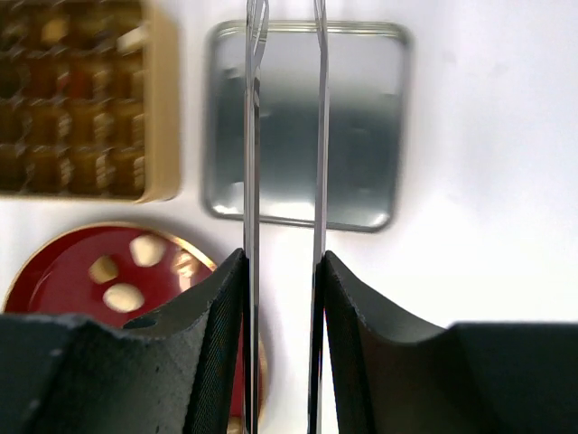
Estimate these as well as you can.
If an object at the centre and the gold gridded box at 88,67 were listed from right to left, would the gold gridded box at 88,67 be listed after or before the centre object?
(A) after (B) before
Answer: (A)
Is the red round lacquered plate at 109,271 most distant from the left or right edge of the photo?
(A) left (B) right
Answer: (B)
